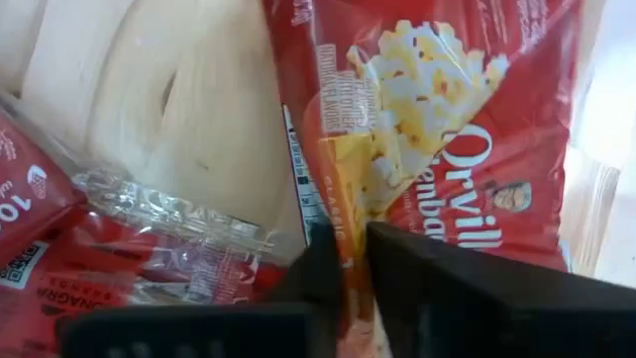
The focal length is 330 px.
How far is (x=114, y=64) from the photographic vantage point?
90mm

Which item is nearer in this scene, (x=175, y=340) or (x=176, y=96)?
(x=175, y=340)

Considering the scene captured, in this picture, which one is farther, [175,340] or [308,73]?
[308,73]

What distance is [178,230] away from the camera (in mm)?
98

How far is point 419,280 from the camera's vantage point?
6.4 cm

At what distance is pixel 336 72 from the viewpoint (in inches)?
3.76

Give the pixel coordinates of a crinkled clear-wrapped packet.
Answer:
[170,215]

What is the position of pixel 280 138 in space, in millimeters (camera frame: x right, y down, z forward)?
(-12, -13, 105)

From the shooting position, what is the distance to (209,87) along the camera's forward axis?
0.098m

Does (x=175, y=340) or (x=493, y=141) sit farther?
(x=493, y=141)

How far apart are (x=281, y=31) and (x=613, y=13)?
15.1 cm

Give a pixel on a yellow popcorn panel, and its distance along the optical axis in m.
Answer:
(431, 128), 0.106 m

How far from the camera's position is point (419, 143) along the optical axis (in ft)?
0.347

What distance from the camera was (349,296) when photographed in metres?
0.088

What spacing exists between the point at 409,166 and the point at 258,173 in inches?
1.90

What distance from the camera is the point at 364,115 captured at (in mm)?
96

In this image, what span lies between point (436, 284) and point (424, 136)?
0.059 meters

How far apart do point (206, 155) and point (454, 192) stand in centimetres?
8.2

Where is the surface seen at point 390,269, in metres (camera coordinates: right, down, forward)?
(0.015, 0.019, 0.068)
